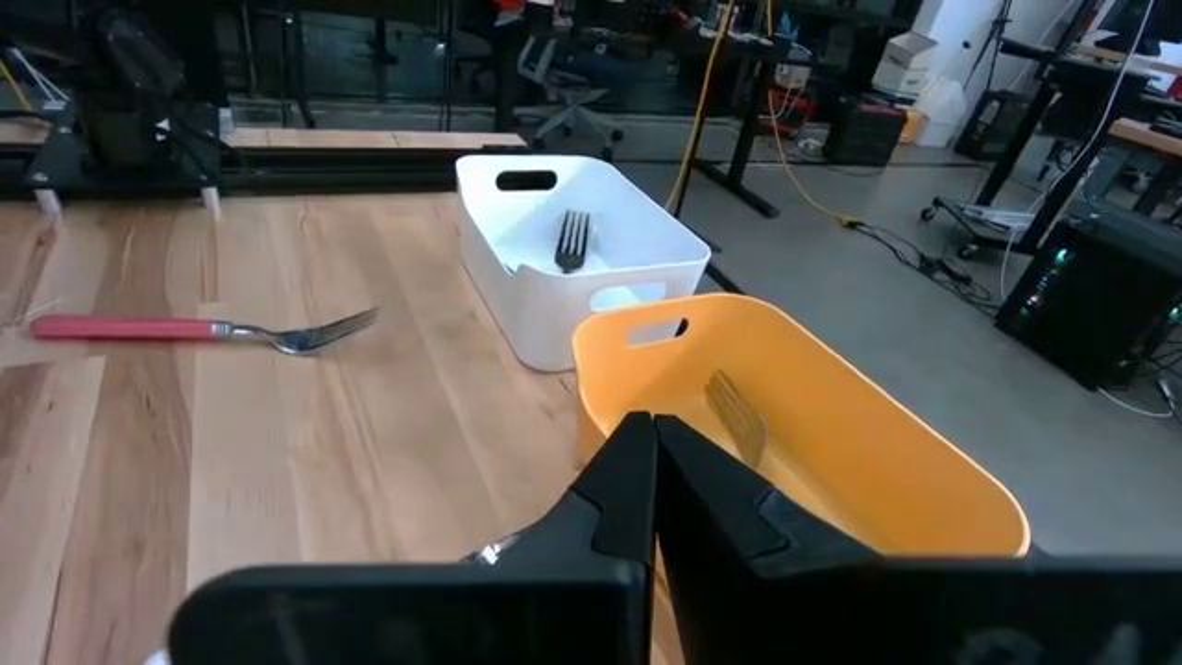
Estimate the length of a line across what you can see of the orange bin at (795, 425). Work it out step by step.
Real size ≈ 20.6 cm
Opposite edges: (574, 353), (992, 475)
Size in the image = √((992 − 574)² + (475 − 353)²) = 435 px
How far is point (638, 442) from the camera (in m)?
0.090
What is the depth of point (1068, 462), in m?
1.860
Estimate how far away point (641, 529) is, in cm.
6.4
